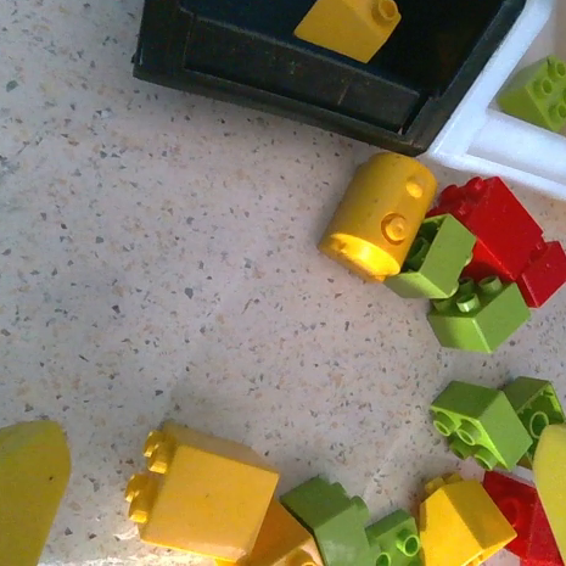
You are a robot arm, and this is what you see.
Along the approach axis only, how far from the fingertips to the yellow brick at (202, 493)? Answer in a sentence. Along the tool axis, the yellow brick at (202, 493) sits beyond the tool tip by 3.7 centimetres.
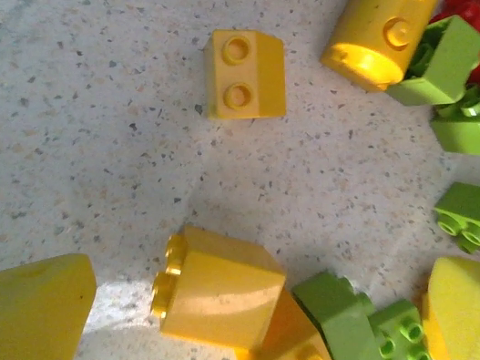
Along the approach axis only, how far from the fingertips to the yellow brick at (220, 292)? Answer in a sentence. Along the tool axis, the yellow brick at (220, 292) sits beyond the tool tip by 2.1 centimetres.
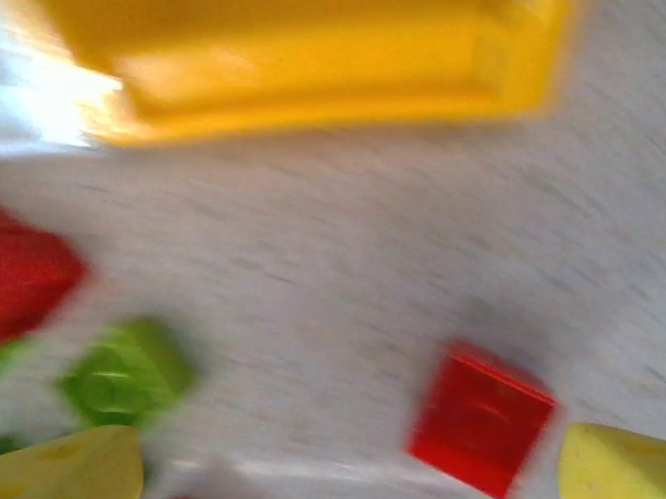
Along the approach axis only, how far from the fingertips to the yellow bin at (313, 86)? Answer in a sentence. Along the tool axis, the yellow bin at (313, 86) sits beyond the tool tip by 6.2 centimetres.
